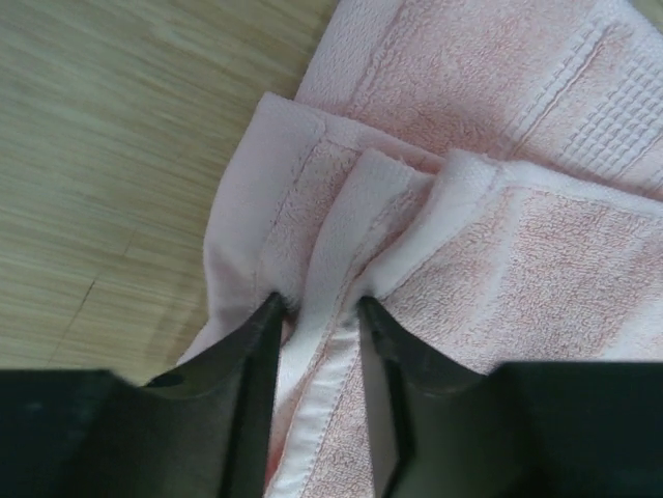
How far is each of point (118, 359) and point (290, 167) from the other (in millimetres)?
107

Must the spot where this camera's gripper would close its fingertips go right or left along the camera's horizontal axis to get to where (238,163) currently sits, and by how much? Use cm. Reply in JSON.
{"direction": "left", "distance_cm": 2.4}

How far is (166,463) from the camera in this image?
5.1 cm

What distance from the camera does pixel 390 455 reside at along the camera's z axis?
86 millimetres

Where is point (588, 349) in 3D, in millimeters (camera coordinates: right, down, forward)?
(116, 44, 182)

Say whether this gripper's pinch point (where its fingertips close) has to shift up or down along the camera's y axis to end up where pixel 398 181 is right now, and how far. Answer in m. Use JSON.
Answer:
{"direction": "up", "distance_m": 0.039}

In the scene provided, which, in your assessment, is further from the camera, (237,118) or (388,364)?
(237,118)

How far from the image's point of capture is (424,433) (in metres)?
0.059

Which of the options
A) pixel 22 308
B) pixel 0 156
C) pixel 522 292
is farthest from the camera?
pixel 522 292

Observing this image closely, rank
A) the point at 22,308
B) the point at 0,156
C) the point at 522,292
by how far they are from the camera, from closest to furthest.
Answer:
the point at 0,156 < the point at 22,308 < the point at 522,292

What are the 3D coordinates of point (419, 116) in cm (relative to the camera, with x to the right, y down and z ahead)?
(2.6, -4.0, 12.1)

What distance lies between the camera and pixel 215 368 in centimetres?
8.1

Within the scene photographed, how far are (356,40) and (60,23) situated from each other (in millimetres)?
70

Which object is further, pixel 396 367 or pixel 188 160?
pixel 188 160

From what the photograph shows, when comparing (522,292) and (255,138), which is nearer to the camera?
(255,138)

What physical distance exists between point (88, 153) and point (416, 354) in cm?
10.2

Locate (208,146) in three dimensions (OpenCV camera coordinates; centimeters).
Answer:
(-3.6, -3.0, 11.7)

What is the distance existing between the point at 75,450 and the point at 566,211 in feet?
0.510

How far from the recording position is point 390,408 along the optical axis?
8.5cm

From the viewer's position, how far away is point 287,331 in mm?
144

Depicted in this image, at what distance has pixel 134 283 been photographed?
140 mm

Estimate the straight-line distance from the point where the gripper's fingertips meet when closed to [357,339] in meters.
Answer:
0.020

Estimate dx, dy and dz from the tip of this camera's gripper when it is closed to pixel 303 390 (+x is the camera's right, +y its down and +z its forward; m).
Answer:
(-0.008, 0.037, 0.012)

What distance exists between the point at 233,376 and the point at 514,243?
113 mm

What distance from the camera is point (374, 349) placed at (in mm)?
107

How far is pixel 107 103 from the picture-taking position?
0.344 feet

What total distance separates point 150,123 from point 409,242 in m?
0.084
